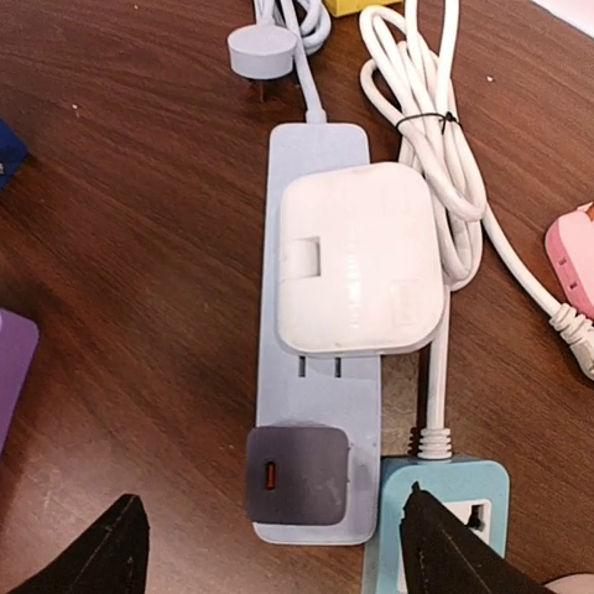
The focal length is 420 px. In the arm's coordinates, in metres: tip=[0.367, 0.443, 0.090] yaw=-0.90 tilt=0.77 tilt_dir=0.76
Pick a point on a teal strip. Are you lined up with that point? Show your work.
Teal strip: pixel (446, 478)
Where the gripper would land if lowered straight down: (279, 511)
Gap right in the image ≈ 0.057 m
Gap up in the image ≈ 0.002 m
Image right, in the arm's axes = (cos(yaw), sin(yaw)) = (cos(-0.90), sin(-0.90)) = (0.622, -0.783)
Image up, in the arm's axes = (-sin(yaw), cos(yaw)) = (0.783, 0.622)
Move = gap right × image right + gap up × image up = 0.057 × (0.622, -0.783) + 0.002 × (0.783, 0.622) = (0.037, -0.043) m
New position = tip + move = (0.367, 0.443) + (0.037, -0.043) = (0.404, 0.400) m
Length of the move = √(0.037² + (-0.043)²) = 0.057 m
Lined up (within 0.02 m)? 0.057 ≥ 0.02, so no
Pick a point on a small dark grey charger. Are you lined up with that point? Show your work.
Small dark grey charger: pixel (300, 473)
Where the gripper would land if lowered straight down: (279, 511)
Gap right in the image ≈ 0.006 m
Gap up in the image ≈ 0.011 m
Image right, in the arm's axes = (cos(yaw), sin(yaw)) = (cos(-0.90), sin(-0.90)) = (0.622, -0.783)
Image up, in the arm's axes = (-sin(yaw), cos(yaw)) = (0.783, 0.622)
Move = gap right × image right + gap up × image up = 0.006 × (0.622, -0.783) + 0.011 × (0.783, 0.622) = (0.012, 0.002) m
New position = tip + move = (0.367, 0.443) + (0.012, 0.002) = (0.379, 0.445) m
Length of the move = √(0.012² + 0.002²) = 0.012 m
Lined up (within 0.02 m)? 0.012 < 0.02, so yes
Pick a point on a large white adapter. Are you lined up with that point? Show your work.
Large white adapter: pixel (358, 261)
Where the gripper would land if lowered straight down: (279, 511)
Gap right in the image ≈ 0.026 m
Gap up in the image ≈ 0.074 m
Image right, in the arm's axes = (cos(yaw), sin(yaw)) = (cos(-0.90), sin(-0.90)) = (0.622, -0.783)
Image up, in the arm's axes = (-sin(yaw), cos(yaw)) = (0.783, 0.622)
Move = gap right × image right + gap up × image up = 0.026 × (0.622, -0.783) + 0.074 × (0.783, 0.622) = (0.074, 0.026) m
New position = tip + move = (0.367, 0.443) + (0.074, 0.026) = (0.441, 0.469) m
Length of the move = √(0.074² + 0.026²) = 0.078 m
Lined up (within 0.02 m)? 0.078 ≥ 0.02, so no
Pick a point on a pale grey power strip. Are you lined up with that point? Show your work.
Pale grey power strip: pixel (317, 385)
Where the gripper would land if lowered straight down: (279, 511)
Gap right in the image ≈ 0.011 m
Gap up in the image ≈ 0.038 m
Image right, in the arm's axes = (cos(yaw), sin(yaw)) = (cos(-0.90), sin(-0.90)) = (0.622, -0.783)
Image up, in the arm's axes = (-sin(yaw), cos(yaw)) = (0.783, 0.622)
Move = gap right × image right + gap up × image up = 0.011 × (0.622, -0.783) + 0.038 × (0.783, 0.622) = (0.037, 0.015) m
New position = tip + move = (0.367, 0.443) + (0.037, 0.015) = (0.404, 0.458) m
Length of the move = √(0.037² + 0.015²) = 0.040 m
Lined up (within 0.02 m)? 0.040 ≥ 0.02, so no
